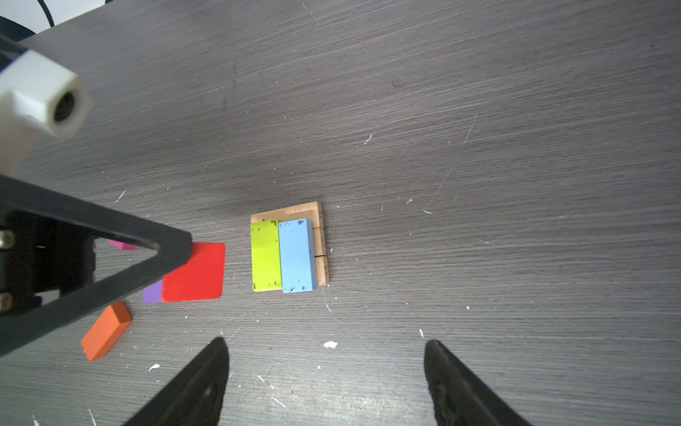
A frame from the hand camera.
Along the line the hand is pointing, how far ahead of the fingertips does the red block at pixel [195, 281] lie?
approximately 1.6 inches
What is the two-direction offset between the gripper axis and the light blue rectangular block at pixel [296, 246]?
left 1.0 inches / down 1.4 inches
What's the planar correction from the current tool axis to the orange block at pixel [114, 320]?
left 10.1 inches / down 5.9 inches
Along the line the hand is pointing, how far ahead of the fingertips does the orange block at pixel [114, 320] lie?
approximately 5.7 inches
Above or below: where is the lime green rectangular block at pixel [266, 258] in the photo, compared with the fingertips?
above
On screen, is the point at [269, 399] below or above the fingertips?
below
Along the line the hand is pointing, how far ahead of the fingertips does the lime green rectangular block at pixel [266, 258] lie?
approximately 4.9 inches
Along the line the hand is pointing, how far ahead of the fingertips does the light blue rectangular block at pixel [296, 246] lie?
approximately 4.8 inches
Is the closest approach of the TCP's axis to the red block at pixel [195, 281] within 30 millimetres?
nope
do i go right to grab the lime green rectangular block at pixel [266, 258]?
nope
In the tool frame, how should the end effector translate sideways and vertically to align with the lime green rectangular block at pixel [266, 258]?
left 2.2 inches / down 1.9 inches
